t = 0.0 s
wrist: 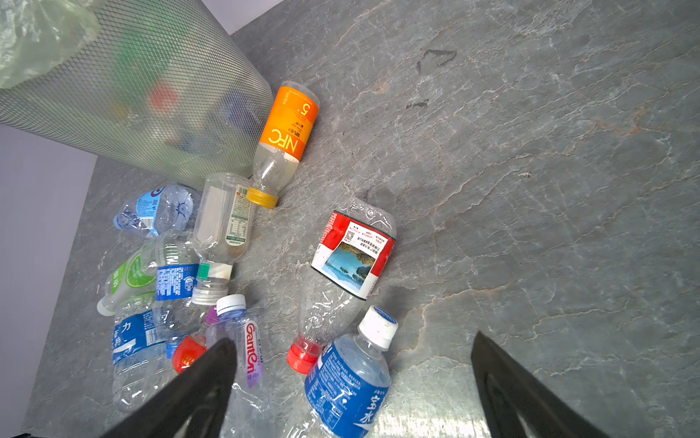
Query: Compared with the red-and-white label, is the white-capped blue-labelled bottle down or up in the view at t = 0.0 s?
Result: down
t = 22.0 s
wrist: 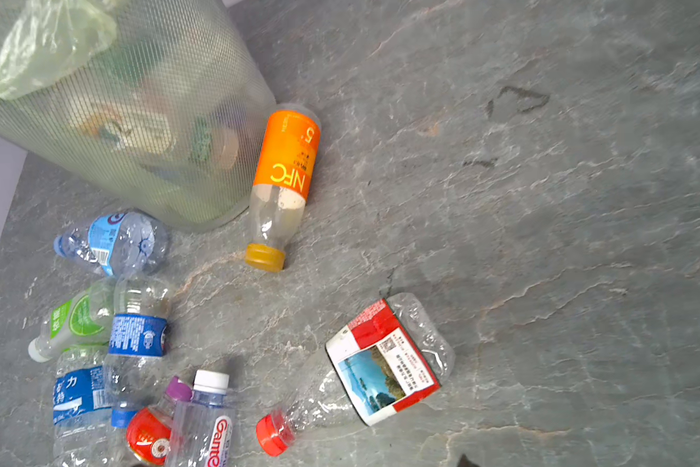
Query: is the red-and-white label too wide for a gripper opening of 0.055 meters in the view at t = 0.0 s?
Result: yes
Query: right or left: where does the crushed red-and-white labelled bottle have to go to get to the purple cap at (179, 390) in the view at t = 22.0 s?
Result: left
